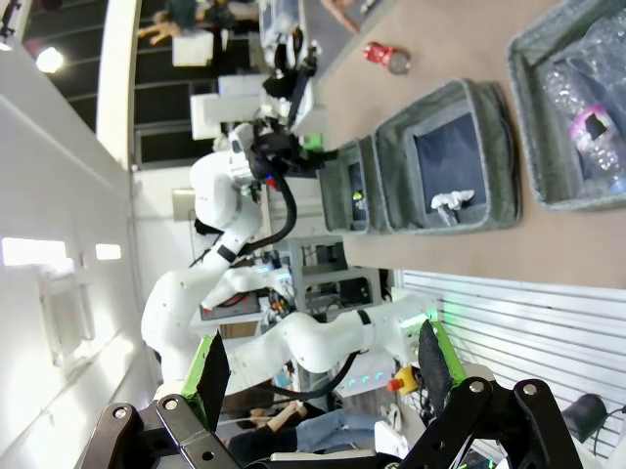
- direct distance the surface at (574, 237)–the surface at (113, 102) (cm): 598
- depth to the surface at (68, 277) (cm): 257
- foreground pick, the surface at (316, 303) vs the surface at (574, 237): surface at (574, 237)
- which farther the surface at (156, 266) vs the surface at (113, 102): surface at (156, 266)
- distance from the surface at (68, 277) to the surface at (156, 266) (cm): 307
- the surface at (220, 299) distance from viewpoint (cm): 216
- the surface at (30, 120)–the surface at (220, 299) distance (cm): 196
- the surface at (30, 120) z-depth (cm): 194
